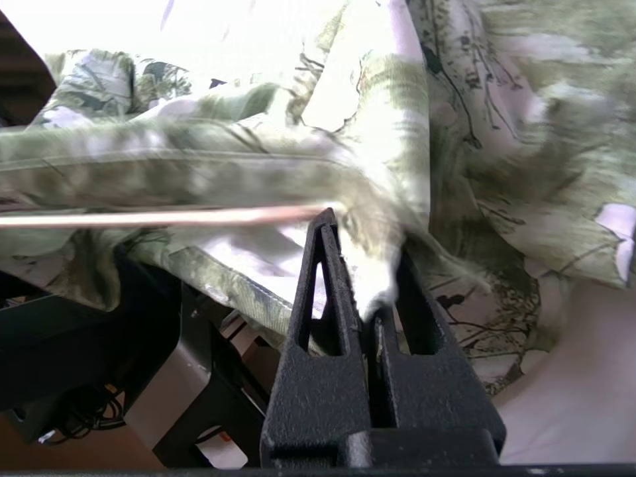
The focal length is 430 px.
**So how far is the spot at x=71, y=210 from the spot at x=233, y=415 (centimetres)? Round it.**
roughly 32 cm

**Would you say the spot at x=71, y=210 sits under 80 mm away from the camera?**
no

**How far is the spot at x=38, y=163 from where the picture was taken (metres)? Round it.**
roughly 0.16 m

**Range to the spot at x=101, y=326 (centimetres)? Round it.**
roughly 40 cm

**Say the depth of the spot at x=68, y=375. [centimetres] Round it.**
roughly 41 cm

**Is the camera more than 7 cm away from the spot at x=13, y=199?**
yes

